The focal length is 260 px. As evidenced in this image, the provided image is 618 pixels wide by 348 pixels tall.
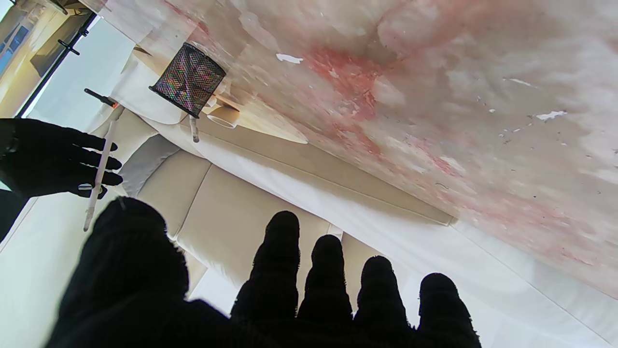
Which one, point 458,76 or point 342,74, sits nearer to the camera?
point 458,76

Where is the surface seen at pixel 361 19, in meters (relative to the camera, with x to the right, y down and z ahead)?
(0.028, -0.093, 0.154)

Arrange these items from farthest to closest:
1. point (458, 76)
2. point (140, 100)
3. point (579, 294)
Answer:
point (140, 100) → point (579, 294) → point (458, 76)

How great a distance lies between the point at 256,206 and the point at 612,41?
61.1 centimetres

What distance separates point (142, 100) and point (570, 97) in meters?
1.034

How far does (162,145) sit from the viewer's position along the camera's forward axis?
81.8cm

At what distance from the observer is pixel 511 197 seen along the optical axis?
0.266m

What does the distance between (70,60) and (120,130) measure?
861mm

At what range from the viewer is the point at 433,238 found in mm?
498

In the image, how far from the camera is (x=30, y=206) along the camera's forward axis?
82.2 cm

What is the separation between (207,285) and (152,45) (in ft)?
1.943

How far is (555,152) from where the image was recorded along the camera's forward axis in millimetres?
163

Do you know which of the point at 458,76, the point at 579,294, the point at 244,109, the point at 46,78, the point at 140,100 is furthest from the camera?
the point at 46,78

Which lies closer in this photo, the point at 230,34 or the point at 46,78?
the point at 230,34

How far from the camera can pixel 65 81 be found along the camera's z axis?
1.313 m

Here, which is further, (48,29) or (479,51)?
(48,29)

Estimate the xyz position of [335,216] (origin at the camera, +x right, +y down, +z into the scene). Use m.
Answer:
(0.048, 0.082, 0.561)

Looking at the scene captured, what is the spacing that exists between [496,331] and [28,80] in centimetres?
216.4

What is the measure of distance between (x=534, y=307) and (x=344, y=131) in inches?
16.79

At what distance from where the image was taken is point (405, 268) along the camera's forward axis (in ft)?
1.592

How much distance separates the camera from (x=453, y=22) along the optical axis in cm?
12.2

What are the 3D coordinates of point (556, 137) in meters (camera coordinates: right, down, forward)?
(0.141, -0.024, 0.151)

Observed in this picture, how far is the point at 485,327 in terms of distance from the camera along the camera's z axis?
421mm
